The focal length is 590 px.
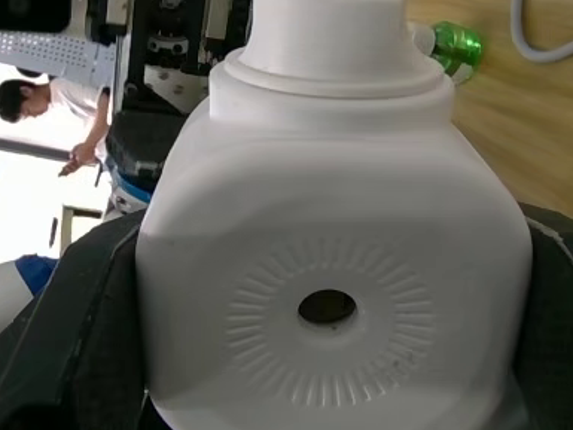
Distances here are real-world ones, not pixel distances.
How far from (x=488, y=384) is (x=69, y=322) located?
6.1 centimetres

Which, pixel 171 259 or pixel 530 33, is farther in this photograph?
pixel 530 33

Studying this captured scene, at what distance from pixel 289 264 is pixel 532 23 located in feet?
1.233

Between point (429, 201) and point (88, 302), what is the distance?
0.044m

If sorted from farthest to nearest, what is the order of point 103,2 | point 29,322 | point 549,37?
point 549,37 → point 103,2 → point 29,322

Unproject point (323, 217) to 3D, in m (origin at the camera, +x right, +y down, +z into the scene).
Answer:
(0.005, 0.000, 0.077)

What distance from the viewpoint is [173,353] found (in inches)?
3.42

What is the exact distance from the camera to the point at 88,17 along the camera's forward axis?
0.216m

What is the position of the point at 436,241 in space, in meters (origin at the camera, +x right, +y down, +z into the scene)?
(0.020, 0.004, 0.079)

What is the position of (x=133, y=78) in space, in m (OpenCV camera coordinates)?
(-0.059, -0.052, 0.218)

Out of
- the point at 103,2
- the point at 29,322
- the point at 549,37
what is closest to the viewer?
the point at 29,322

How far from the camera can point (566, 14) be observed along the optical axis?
362 mm

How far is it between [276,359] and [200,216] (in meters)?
0.027

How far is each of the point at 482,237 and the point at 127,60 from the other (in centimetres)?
17.4

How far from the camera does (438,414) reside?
9.4 cm

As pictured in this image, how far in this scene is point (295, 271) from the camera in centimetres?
8.2

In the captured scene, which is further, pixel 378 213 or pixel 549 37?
pixel 549 37

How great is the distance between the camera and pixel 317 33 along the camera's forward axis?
0.245 feet

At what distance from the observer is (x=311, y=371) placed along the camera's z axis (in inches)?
3.59

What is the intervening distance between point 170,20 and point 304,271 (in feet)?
0.536

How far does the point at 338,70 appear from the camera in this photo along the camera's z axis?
7.7 cm

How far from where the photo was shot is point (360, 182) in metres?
0.075

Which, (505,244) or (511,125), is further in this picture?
(511,125)
